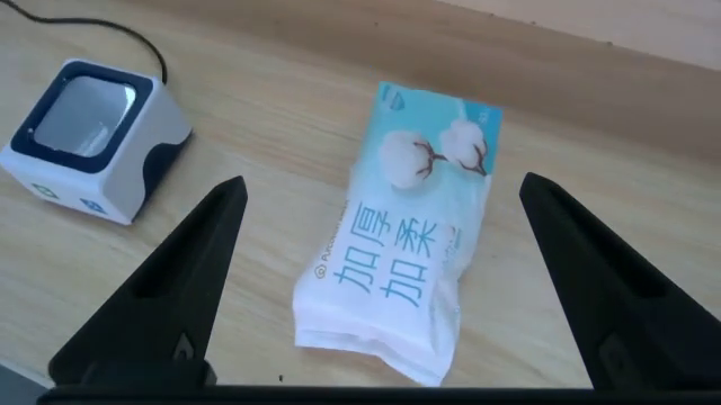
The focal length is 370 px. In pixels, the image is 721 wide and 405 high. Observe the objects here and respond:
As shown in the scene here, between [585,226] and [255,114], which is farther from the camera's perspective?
[255,114]

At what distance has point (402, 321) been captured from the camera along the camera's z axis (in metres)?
0.226

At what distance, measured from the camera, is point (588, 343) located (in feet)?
0.288

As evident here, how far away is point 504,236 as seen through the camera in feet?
0.998

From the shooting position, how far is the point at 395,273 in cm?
23.6

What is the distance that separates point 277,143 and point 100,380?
1.016 feet

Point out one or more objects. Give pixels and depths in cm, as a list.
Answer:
- white barcode scanner (90, 141): 27.2 cm
- light green tissue pack (400, 266): 23.8 cm

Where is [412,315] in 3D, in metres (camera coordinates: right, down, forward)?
(0.033, 0.069, 0.228)

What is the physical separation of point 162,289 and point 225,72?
1.204ft

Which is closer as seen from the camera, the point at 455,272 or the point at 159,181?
the point at 455,272

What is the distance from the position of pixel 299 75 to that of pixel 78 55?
24.7cm

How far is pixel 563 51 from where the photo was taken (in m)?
0.420

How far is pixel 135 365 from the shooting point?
0.061 metres

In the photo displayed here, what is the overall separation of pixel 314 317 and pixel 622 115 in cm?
37.0

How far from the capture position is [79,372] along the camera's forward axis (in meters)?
0.062

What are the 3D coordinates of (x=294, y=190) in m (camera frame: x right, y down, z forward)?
(-0.057, -0.012, 0.330)

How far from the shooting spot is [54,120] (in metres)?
0.280

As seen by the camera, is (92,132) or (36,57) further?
(36,57)
